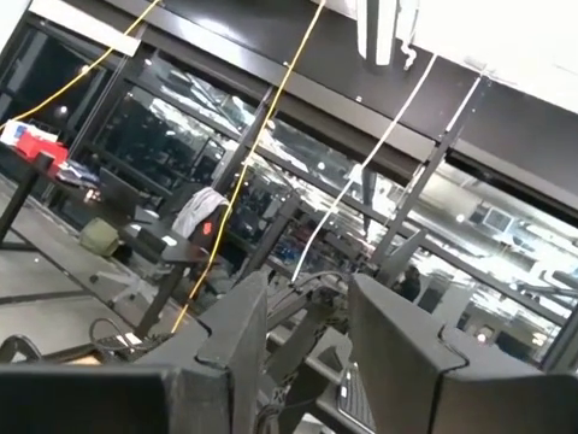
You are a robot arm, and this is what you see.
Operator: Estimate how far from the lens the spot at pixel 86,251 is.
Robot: about 3.61 metres
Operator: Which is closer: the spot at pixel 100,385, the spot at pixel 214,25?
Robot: the spot at pixel 100,385
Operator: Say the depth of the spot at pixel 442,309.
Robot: about 3.46 metres
